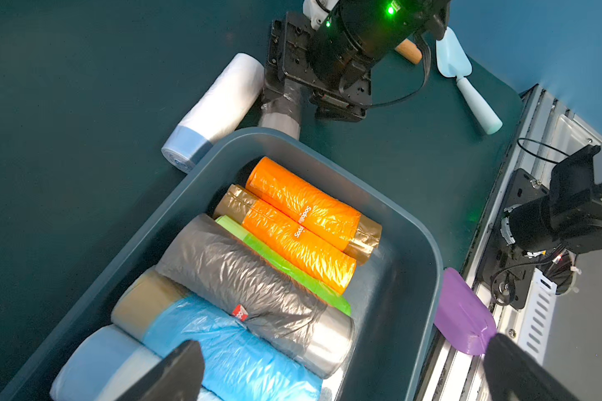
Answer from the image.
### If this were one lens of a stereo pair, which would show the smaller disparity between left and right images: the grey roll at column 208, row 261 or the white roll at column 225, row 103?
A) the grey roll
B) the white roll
B

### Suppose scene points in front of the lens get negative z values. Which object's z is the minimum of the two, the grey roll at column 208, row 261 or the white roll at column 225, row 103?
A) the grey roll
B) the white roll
B

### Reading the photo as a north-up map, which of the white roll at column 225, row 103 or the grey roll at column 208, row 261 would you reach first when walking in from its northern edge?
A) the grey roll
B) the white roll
B

